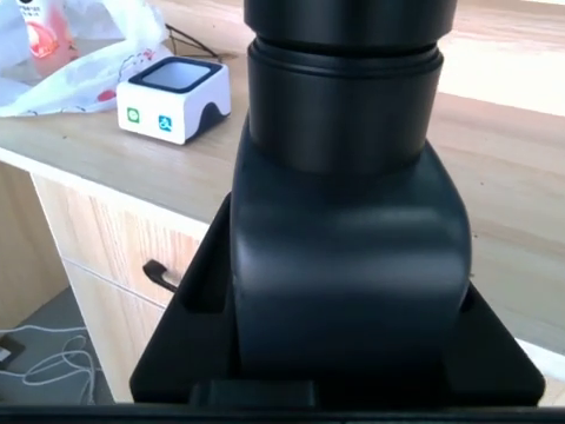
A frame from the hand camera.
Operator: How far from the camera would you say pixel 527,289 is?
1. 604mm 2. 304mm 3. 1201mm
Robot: 2.
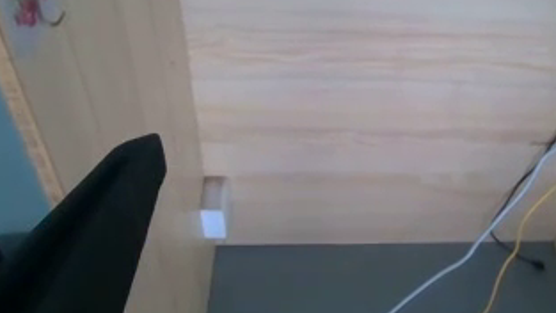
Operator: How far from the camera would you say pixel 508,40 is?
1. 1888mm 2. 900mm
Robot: 2.
